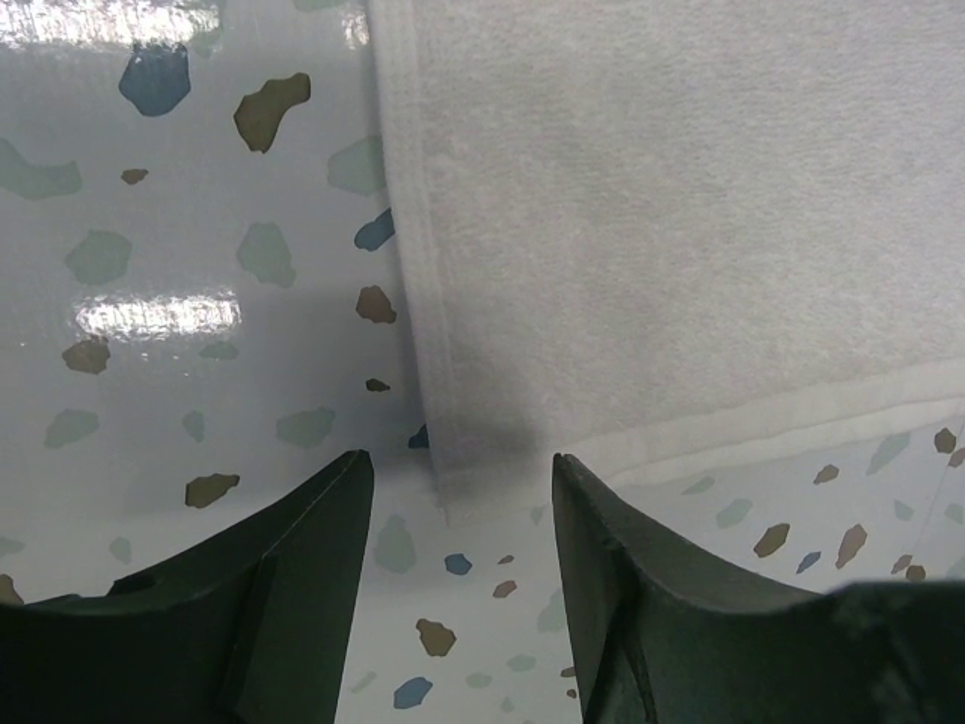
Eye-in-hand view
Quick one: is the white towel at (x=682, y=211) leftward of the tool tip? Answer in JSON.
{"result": false}
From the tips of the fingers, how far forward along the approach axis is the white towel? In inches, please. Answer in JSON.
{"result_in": 2.1}
